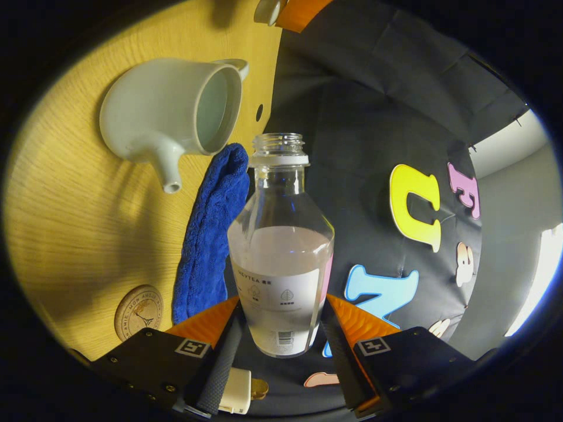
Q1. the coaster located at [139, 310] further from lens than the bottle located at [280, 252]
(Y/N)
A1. Y

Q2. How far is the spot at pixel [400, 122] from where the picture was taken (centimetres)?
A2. 69.7 centimetres

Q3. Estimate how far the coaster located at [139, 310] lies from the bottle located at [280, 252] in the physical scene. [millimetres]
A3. 200 millimetres

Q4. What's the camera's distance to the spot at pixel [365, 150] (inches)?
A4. 24.0 inches

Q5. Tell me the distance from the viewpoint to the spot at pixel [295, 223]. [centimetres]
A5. 8.4 centimetres

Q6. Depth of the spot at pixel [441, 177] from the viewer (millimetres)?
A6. 643 millimetres

